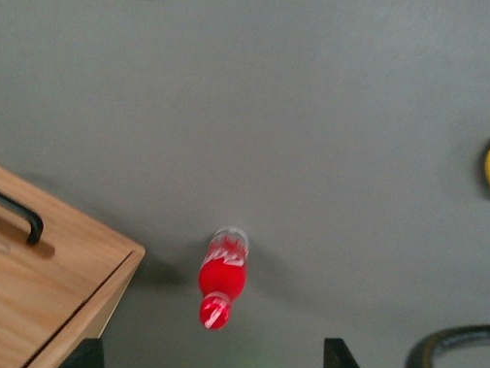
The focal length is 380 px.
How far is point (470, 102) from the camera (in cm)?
45.3
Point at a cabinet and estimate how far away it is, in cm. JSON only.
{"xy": [5, 304], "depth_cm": 30.4}
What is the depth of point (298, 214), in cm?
50.4
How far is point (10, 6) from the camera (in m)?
0.447
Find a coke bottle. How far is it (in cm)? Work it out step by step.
Position in the image: (222, 275)
Edges: (198, 277), (245, 279)
Span in the image = √((245 - 198)² + (279 - 277)²) = 47 px
Real span ≈ 5.3 cm
Distance = focal length × real span / span in the image = 380 × 5.3 / 47 = 42.9 cm
